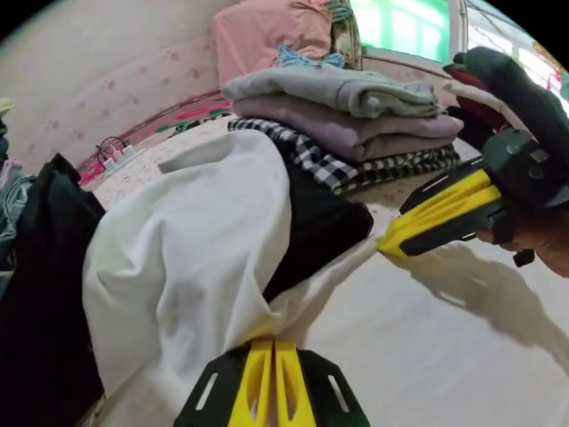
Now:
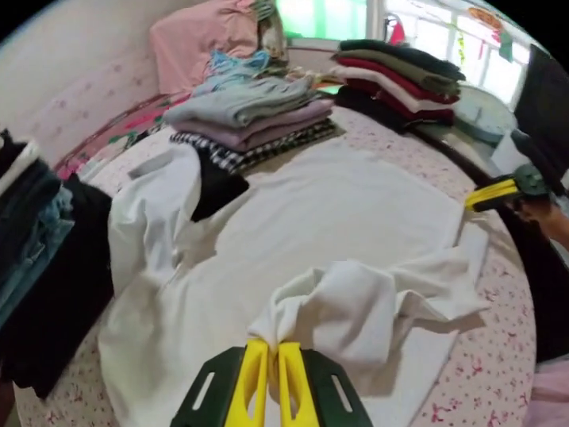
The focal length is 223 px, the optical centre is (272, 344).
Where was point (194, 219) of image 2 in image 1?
[266, 280]
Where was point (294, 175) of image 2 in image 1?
hidden
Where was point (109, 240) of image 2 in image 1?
[89, 307]
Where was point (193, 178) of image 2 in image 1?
[276, 193]
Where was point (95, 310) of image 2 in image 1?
[79, 409]
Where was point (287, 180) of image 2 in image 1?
hidden
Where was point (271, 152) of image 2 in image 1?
[391, 174]
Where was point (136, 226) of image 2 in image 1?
[145, 281]
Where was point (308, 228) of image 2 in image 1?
[467, 344]
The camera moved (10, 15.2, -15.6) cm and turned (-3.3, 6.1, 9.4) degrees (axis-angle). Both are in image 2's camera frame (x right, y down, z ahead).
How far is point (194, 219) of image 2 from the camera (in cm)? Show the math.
Match in image 1: (266, 280)
Lens distortion: too large to triangulate
Depth ≈ 33.2 cm
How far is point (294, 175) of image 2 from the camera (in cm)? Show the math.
Match in image 1: hidden, so can't triangulate
Depth ≈ 37.5 cm
